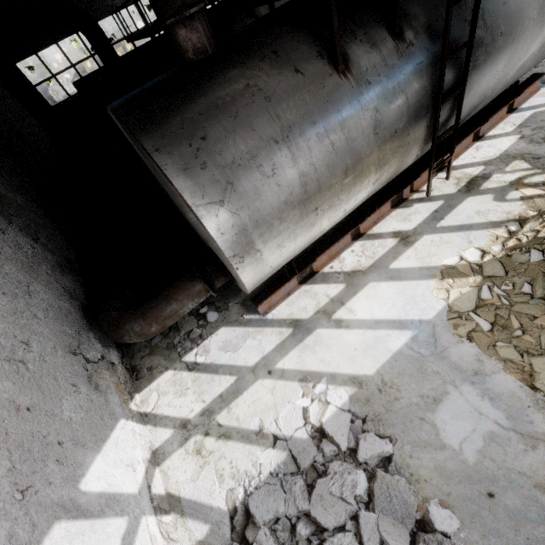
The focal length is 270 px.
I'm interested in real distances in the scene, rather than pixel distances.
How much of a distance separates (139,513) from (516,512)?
13.7 ft

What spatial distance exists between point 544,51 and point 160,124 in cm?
784

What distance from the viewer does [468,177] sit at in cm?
581

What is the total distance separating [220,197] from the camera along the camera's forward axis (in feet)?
10.8

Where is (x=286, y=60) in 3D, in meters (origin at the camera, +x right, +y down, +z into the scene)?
(0.18, -2.71, 3.47)

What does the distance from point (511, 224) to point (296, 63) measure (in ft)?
14.7

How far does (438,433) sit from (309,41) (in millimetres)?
5247

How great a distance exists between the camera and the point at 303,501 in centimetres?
333

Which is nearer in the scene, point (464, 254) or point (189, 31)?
point (189, 31)

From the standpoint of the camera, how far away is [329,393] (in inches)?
159

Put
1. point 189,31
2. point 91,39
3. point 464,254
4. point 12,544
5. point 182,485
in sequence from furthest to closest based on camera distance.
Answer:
point 91,39
point 464,254
point 182,485
point 189,31
point 12,544

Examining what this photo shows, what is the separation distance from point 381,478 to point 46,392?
4217 mm

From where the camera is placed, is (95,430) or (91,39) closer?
(95,430)

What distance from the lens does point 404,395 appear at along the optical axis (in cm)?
373

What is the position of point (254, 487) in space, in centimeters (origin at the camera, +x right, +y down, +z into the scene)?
(-24, 287, 364)

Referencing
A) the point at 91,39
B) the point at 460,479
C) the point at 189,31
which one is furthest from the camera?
the point at 91,39

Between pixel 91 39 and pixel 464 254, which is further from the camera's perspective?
pixel 91 39

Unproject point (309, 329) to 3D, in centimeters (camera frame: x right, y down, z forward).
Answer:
(66, 100, 482)

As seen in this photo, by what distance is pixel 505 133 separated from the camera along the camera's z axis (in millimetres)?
6281

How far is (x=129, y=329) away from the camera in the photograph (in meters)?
4.62

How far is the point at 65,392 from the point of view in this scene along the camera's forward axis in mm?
3625

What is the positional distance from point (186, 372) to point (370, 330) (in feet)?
11.1

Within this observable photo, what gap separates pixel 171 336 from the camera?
5.75m
